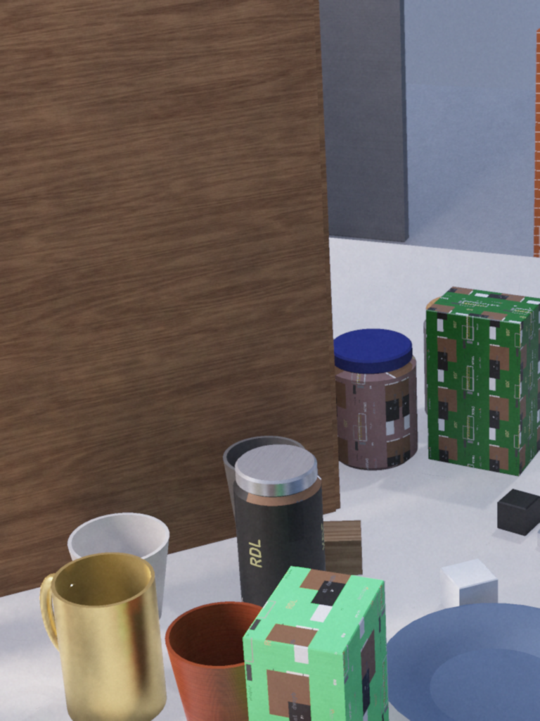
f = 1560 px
Prompt: Estimate, in the real 3D scene, the distance from the surface at column 378, row 689 to the block located at column 467, row 584.
Response: approximately 22 cm

Prompt: Depth of the block located at column 467, row 584 from the viewer?
Response: approximately 128 cm

Prompt: Which is closest to the camera between the surface at column 378, row 689 and the cube located at column 518, row 512?
Response: the surface at column 378, row 689

Prompt: Where along the depth axis is the jar located at column 276, row 517, counting from the camera?
Response: approximately 125 cm

Prompt: Let me know the depth of the mug located at column 107, row 636.
Response: approximately 115 cm

Prompt: How far are the jar located at column 276, row 517 and the mug located at column 107, row 636 from each other?
Response: approximately 18 cm

Prompt: The surface at column 150, row 208 is how far from the camera?
Response: approximately 129 cm

Prompt: So is the surface at column 508, row 598 further from the camera than 70 cm, would you say?
Response: yes

